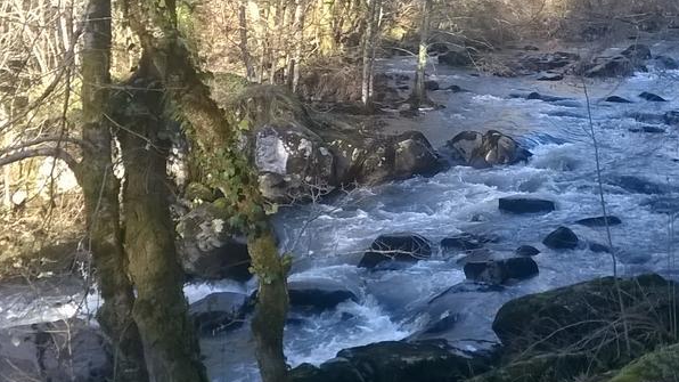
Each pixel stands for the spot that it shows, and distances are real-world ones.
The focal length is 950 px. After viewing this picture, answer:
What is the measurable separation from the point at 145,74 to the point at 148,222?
3.18 feet

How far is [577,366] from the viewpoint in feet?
31.8

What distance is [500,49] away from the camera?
31.0 metres

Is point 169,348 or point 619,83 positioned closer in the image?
point 169,348

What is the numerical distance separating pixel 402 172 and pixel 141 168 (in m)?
15.2

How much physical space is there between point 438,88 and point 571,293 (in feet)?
64.7

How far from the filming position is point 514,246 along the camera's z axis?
16.4 meters

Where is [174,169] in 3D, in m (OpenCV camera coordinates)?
(-1.60, -0.21, 9.44)

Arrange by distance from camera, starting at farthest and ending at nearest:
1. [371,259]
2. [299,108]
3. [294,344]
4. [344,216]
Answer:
[299,108]
[344,216]
[371,259]
[294,344]

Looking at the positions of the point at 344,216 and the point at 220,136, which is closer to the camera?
the point at 220,136

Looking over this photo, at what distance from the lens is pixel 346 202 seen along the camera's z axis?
19589mm

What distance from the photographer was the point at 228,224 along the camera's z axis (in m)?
6.14

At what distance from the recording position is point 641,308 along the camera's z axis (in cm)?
1009

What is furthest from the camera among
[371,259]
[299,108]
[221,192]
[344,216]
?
[299,108]

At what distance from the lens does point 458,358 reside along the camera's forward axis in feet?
35.8

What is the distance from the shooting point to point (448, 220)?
60.1 ft

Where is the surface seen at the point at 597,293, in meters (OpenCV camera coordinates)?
(3.02, 1.20, 10.86)

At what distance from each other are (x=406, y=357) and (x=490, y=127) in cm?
1534

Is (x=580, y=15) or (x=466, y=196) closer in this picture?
(x=580, y=15)

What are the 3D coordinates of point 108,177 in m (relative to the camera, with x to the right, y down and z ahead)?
(-1.46, -0.09, 6.19)

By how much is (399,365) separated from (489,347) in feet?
5.07

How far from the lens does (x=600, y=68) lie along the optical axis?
950 inches

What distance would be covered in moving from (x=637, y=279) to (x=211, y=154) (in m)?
7.06
